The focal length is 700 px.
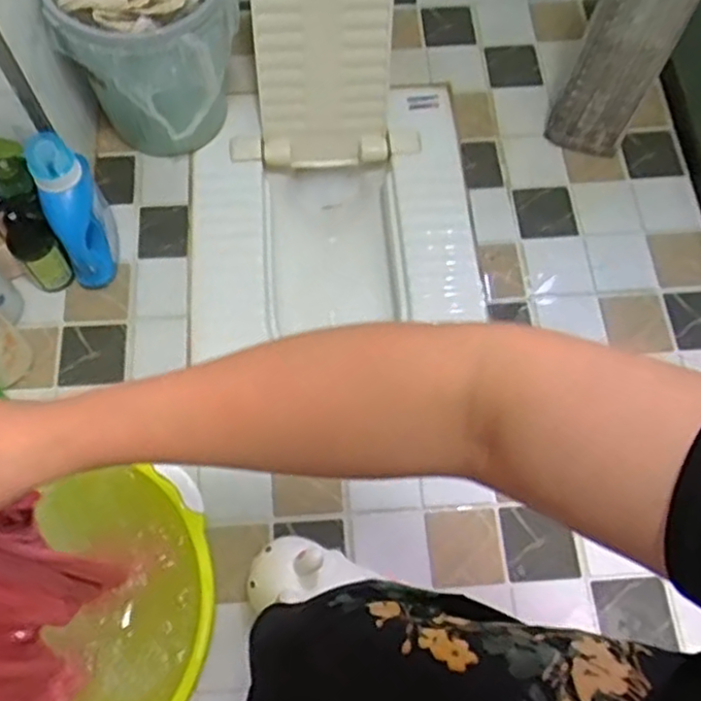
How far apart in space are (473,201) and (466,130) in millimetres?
176

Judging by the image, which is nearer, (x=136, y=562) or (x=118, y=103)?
(x=136, y=562)

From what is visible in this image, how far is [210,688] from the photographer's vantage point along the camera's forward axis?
0.857 m

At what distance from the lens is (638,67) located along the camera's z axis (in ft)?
3.555

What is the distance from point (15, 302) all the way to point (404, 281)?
0.570 meters

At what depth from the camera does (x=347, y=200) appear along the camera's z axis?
1258 mm

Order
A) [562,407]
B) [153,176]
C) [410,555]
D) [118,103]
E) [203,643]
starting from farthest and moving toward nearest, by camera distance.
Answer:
1. [153,176]
2. [118,103]
3. [410,555]
4. [203,643]
5. [562,407]

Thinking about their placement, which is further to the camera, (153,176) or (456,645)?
(153,176)

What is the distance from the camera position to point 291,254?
45.80 inches

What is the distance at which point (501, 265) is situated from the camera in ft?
3.581

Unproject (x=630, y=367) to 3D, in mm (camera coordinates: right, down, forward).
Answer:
(117, 7, 296)

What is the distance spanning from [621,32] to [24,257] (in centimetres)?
94.0

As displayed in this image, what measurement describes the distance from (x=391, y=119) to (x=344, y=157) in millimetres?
103

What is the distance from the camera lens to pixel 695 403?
0.267 m

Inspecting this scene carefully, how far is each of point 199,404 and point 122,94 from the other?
2.575 ft

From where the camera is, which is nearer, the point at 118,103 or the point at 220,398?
the point at 220,398

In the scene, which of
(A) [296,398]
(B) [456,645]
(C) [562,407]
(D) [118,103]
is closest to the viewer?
(C) [562,407]

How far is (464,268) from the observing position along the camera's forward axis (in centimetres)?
111.2

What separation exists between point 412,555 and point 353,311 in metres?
0.409

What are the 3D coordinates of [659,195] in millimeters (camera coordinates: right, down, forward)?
(499, -252, 1135)

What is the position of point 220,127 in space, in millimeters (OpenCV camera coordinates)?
(-220, -377, 1164)

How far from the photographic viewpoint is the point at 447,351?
0.319 meters

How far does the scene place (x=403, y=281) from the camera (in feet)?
3.568
